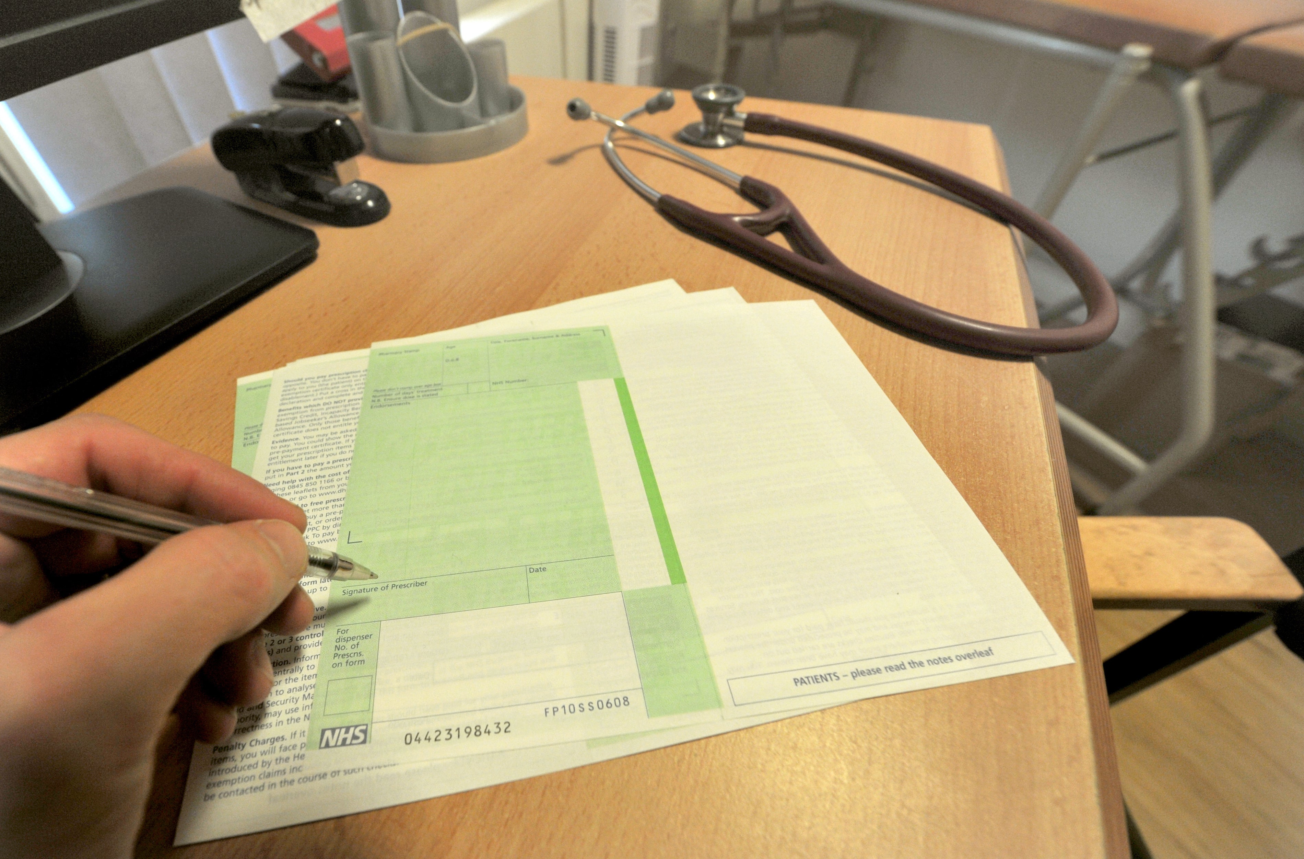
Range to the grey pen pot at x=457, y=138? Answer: 18.7 in
